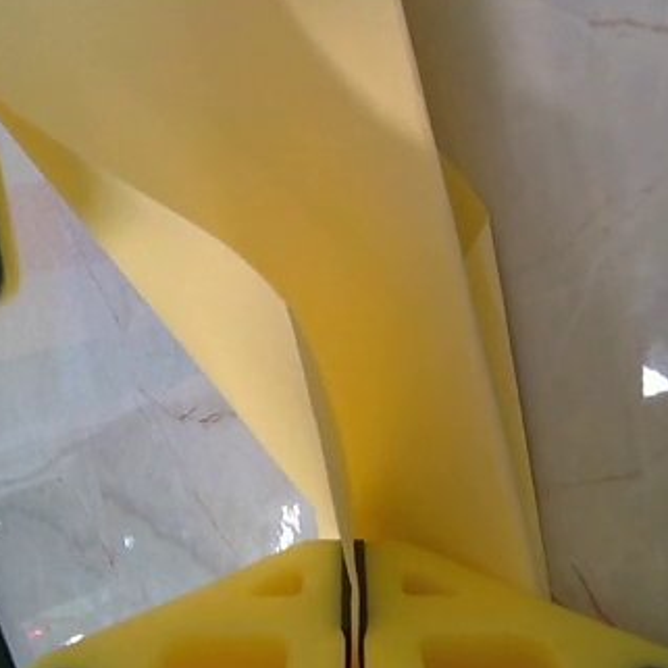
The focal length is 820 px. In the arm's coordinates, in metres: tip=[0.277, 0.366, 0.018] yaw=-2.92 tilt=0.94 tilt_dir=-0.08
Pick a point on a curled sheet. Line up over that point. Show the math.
Curled sheet: at (279, 127)
Where the gripper would land: (406, 560)
Offset right in the picture: about -0.017 m
Offset up in the picture: about 0.050 m
Picture right, in the arm's axes = (cos(yaw), sin(yaw)) = (cos(-2.92), sin(-2.92)) = (-0.976, -0.220)
Picture up, in the arm's axes = (-sin(yaw), cos(yaw)) = (0.220, -0.976)
Move = offset right * picture right + offset up * picture up = -0.017 * (-0.976, -0.220) + 0.050 * (0.220, -0.976) = (0.028, -0.045) m
New position = tip + move = (0.277, 0.366) + (0.028, -0.045) = (0.305, 0.321) m
Length of the move = sqrt(0.028^2 + (-0.045)^2) = 0.053 m
Lined up before the move (within 0.02 m)? 0.053 >= 0.02, so no
